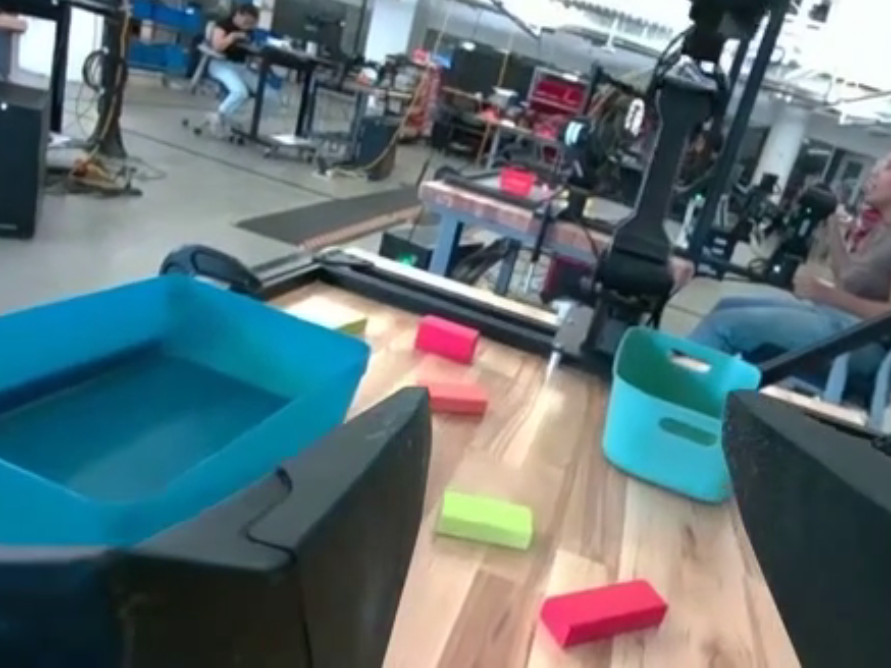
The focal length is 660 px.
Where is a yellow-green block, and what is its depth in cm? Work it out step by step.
Position in the image: (478, 518)
Opposite edges: (441, 511), (531, 529)
Apparent size = sqrt((531 - 441)^2 + (529 - 511)^2) = 92 px
Real size ≈ 6.0 cm
Depth = focal length * real size / apparent size = 660 * 6.0 / 92 = 43.0 cm
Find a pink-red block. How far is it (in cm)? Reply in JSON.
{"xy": [588, 616], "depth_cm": 37.2}
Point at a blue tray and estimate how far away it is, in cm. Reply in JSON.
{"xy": [80, 414], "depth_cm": 43.3}
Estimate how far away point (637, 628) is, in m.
0.391
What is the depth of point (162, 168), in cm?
454.3
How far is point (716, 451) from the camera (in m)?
0.536
